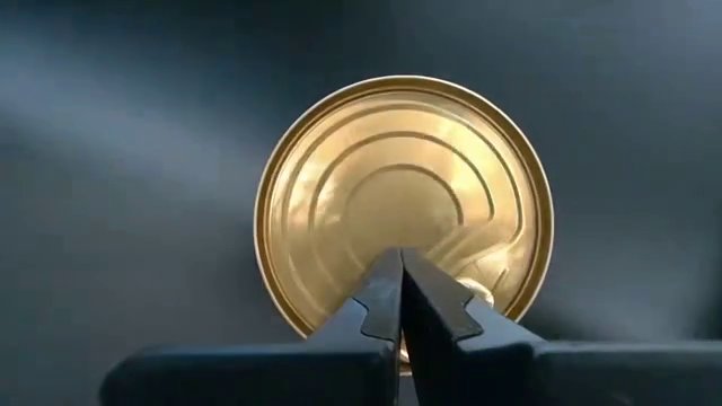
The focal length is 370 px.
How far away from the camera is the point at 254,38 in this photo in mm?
124

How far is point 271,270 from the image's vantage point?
11.0 cm

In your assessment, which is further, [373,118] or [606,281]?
[606,281]

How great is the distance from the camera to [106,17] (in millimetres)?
123

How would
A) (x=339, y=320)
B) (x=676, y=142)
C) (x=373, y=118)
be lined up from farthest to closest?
(x=676, y=142)
(x=373, y=118)
(x=339, y=320)

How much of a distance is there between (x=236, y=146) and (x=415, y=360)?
9.0 cm

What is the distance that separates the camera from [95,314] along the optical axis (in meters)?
0.128

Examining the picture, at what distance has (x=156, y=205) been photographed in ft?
0.415

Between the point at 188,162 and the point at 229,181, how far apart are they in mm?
15

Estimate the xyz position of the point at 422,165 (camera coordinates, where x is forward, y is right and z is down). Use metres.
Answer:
(0.111, 0.017, -0.012)

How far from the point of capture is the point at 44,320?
128mm

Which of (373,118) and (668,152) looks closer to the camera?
(373,118)

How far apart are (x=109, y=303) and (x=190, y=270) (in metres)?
0.031

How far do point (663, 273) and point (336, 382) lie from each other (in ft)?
0.492

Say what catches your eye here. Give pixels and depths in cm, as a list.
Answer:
- gold-lidded can [402,197]: 11.0 cm

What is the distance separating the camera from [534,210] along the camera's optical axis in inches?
4.51

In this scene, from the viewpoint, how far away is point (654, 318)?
0.134 m

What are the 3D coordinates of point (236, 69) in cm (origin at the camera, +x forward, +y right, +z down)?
(12.5, -4.5, -4.6)
